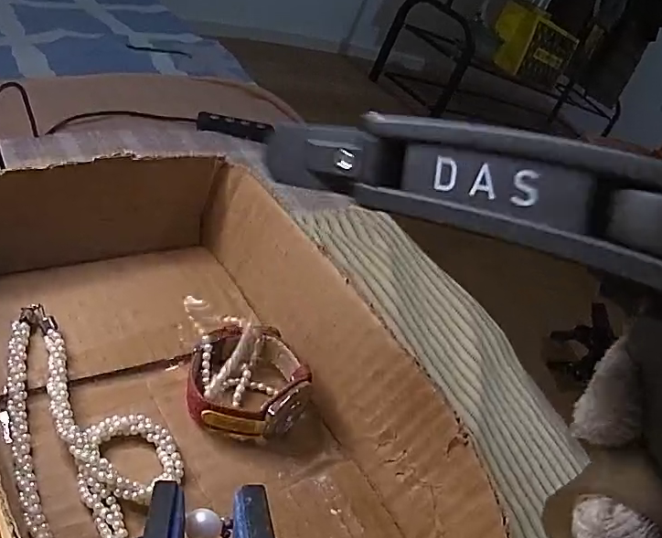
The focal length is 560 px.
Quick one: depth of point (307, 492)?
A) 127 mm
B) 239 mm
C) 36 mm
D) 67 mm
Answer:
B
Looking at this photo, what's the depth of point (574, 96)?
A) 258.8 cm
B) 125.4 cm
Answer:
A
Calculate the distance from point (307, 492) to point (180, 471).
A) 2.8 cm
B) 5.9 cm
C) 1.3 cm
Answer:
B
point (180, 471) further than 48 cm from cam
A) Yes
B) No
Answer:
B
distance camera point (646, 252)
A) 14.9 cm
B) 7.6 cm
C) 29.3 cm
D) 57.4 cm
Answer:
B
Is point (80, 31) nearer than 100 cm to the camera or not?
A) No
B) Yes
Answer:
B
